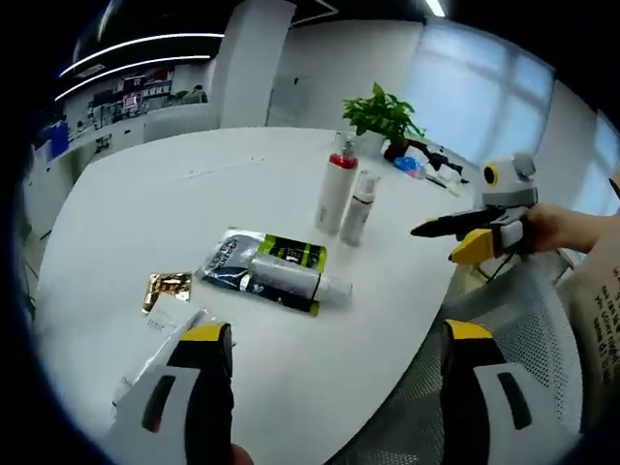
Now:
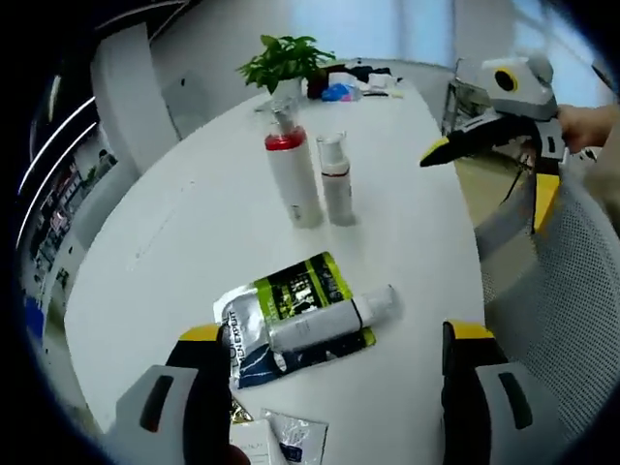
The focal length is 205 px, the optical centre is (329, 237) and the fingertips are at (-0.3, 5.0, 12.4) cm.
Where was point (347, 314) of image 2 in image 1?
[311, 276]
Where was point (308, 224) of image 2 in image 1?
[325, 229]
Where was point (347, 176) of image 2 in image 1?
[368, 206]
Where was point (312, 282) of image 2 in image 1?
[302, 258]
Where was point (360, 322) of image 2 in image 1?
[316, 287]
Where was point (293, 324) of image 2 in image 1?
[273, 260]
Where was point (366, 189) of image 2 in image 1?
[379, 234]
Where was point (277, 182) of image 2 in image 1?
[322, 186]
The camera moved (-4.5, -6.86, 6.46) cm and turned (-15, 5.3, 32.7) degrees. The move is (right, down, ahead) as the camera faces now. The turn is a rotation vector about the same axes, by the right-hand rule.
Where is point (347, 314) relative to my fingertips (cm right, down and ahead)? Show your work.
In image 1: (311, 276)
Lens distortion: small
Without the rotation = (311, 276) rotated by (15, -5.3, -32.7) degrees = (302, 234)
Shift in y = 234 - 314 = -80 px
Pixels from centre = 234 - 237 = -3 px
Depth = (focal length × move down - pixels from centre × move ahead) / shift = (205 × (-6.86) - (-3) × 6.46) / (-80) = (-1406.3 - (-19.38)) / (-80) = -1386.92 / (-80) = 17.3 cm
Right of the camera ≈ 1.6 cm
Down from the camera ≈ 6.9 cm
From the fingertips = (right, down, depth) - fingertips = (1.6, 6.9, 17.3) - (-0.3, 5.0, 12.4) = (1.9, 1.9, 4.9) cm
Between the fingers? no
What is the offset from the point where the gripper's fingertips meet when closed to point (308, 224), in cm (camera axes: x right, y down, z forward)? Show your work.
In image 1: (325, 229)
Lens distortion: small
Without the rotation = (325, 229) rotated by (15, -5.3, -32.7) degrees = (287, 185)
Shift in y = 185 - 224 = -39 px
Pixels from centre = 185 - 237 = -52 px
Depth = (focal length × move down - pixels from centre × move ahead) / shift = (205 × (-6.86) - (-52) × 6.46) / (-39) = (-1406.3 - (-335.92)) / (-39) = -1070.38 / (-39) = 27.4 cm
Right of the camera = (x - centre x) × depth / focal length = (308 - 329) × 27.4 / 205 = -2.8 cm
Down from the camera = (y - centre y) × depth / focal length = (224 - 237) × 27.4 / 205 = -1.7 cm
From the fingertips = (right, down, depth) - fingertips = (-2.8, -1.7, 27.4) - (-0.3, 5.0, 12.4) = (-2.5, -6.7, 15.0) cm
Between the fingers? no
